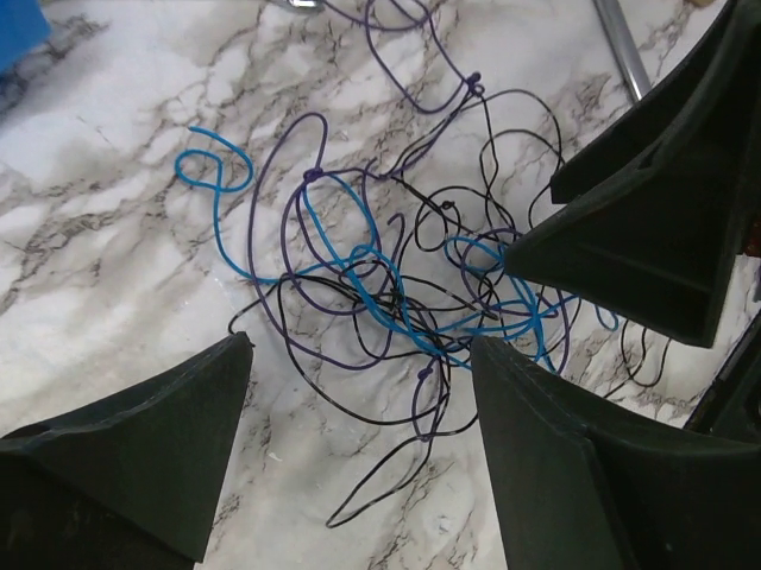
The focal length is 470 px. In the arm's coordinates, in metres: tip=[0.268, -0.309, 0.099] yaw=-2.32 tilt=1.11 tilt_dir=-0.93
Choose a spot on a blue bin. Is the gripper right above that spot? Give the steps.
Blue bin: at (25, 29)
Going straight down, the gripper lands at: (312, 362)
Gap right in the image ≈ -0.118 m
Gap up in the image ≈ 0.117 m
Image right, in the arm's axes = (cos(yaw), sin(yaw)) = (cos(-2.32), sin(-2.32)) = (-0.681, -0.732)
Image up, in the arm's axes = (-sin(yaw), cos(yaw)) = (0.732, -0.681)
Move = gap right × image right + gap up × image up = -0.118 × (-0.681, -0.732) + 0.117 × (0.732, -0.681) = (0.166, 0.007) m
Target = tip + move = (0.268, -0.309) + (0.166, 0.007) = (0.434, -0.302) m
Distance to move = √(0.166² + 0.007²) = 0.166 m
Lined up (within 0.02 m)? 0.166 ≥ 0.02, so no
